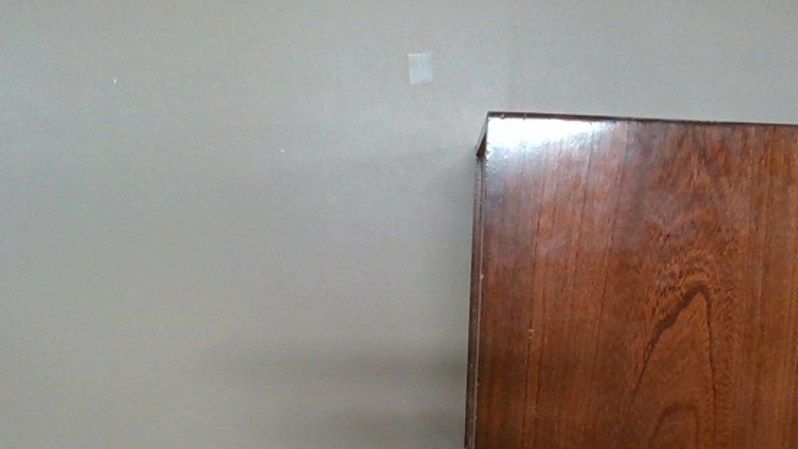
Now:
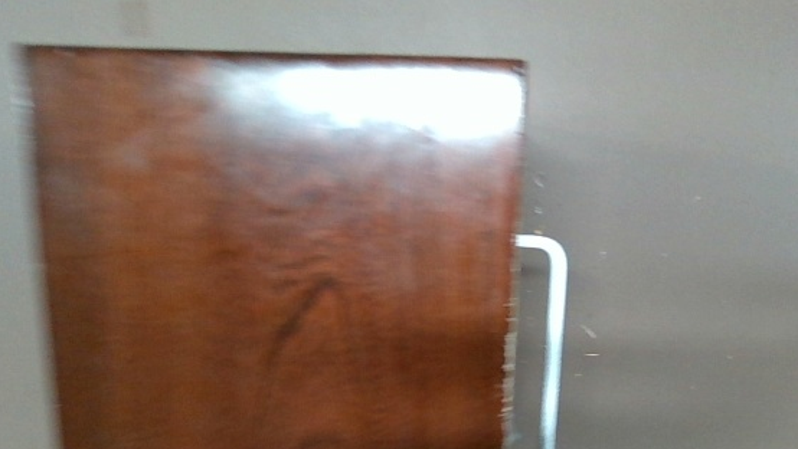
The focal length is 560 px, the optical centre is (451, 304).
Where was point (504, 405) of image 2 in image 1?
out of view
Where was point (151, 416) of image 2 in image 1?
[553, 390]
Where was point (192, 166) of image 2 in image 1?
[607, 201]
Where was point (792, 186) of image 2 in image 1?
out of view
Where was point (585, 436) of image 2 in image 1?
hidden
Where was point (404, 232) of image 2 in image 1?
[759, 251]
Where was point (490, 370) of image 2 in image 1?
out of view
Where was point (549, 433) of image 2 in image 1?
hidden
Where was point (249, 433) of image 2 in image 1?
[627, 403]
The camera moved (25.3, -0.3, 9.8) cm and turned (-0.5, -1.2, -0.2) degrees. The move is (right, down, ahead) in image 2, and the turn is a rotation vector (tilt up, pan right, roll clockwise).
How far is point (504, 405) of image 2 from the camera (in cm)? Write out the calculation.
Same point in image 1: out of view, so can't triangulate
Estimated depth ≈ 30.8 cm
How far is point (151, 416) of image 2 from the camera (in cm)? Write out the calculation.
Same point in image 1: (553, 390)
Lens distortion: small
Corrected for the turn = (553, 390) rotated by (0.5, 1.2, 0.2) degrees = (565, 386)
Parallax in x = 565 - 151 = 414 px
Pixels from centre = 565 - 451 = 114 px
Depth = (focal length * move right - pixels from centre * move ahead) / parallax = (560 * 25.3 - 114 * 9.8) / 414 = (14168 - 1117.2) / 414 = 13050.8 / 414 = 31.5 cm
